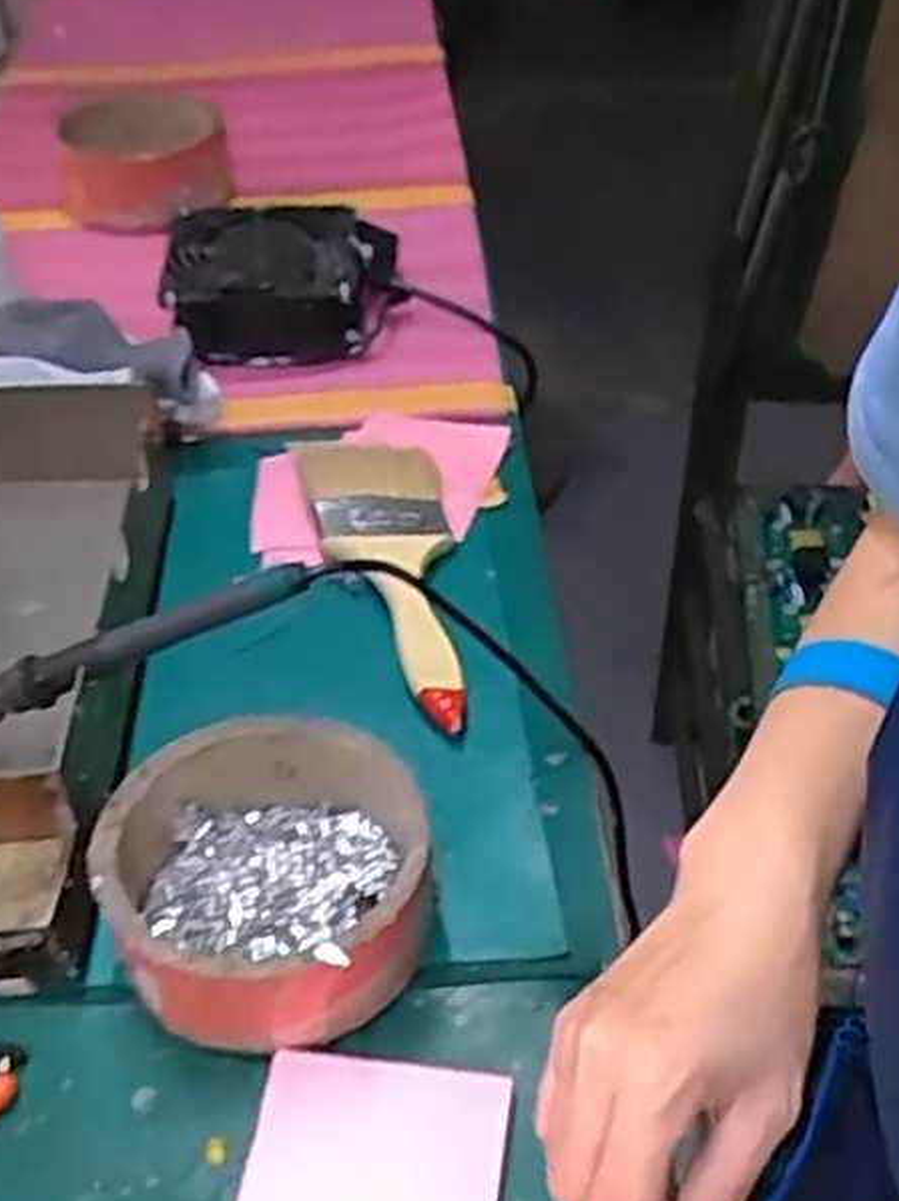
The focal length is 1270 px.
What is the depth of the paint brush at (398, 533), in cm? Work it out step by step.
Edge pixels: (361, 444), (449, 738)
Physical size parallel to the image plane ≈ 15.4 cm
Size in the image = √((449 - 361)² + (738 - 444)²) = 307 px
Depth = focal length · physical size / size in the image = 1270 · 15.4 / 307 = 63.7 cm
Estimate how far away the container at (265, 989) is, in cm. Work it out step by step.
Edge pixels: (89, 885), (433, 885)
Physical size parallel to the image plane ≈ 13.2 cm
Size in the image = 433 - 89 = 344 px
Depth = focal length · physical size / size in the image = 1270 · 13.2 / 344 = 48.7 cm
